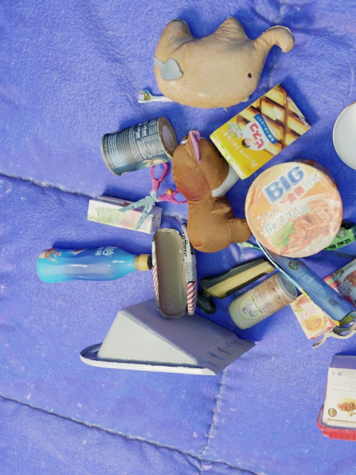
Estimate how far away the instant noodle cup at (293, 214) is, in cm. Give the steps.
Endpoints: (245, 209), (342, 209)
Real size ≈ 15.6 cm
Size in pixels = 342 - 245 = 97 px
Focal length ≈ 600 px
Depth = focal length * real size / size in pixels = 600 * 15.6 / 97 = 96.5 cm
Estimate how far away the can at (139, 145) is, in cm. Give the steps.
Endpoints: (103, 158), (176, 135)
Real size ≈ 12.9 cm
Size in pixels = sqrt((176 - 103)^2 + (158 - 135)^2) = 77 px
Depth = focal length * real size / size in pixels = 600 * 12.9 / 77 = 100.5 cm
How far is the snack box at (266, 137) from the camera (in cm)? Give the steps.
Endpoints: (224, 157), (295, 104)
Real size ≈ 14.0 cm
Size in pixels = sqrt((295 - 224)^2 + (157 - 104)^2) = 89 px
Depth = focal length * real size / size in pixels = 600 * 14.0 / 89 = 94.4 cm
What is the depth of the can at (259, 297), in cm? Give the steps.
Endpoints: (232, 321), (291, 283)
Real size ≈ 12.4 cm
Size in pixels = sqrt((291 - 232)^2 + (321 - 283)^2) = 70 px
Depth = focal length * real size / size in pixels = 600 * 12.4 / 70 = 106.3 cm
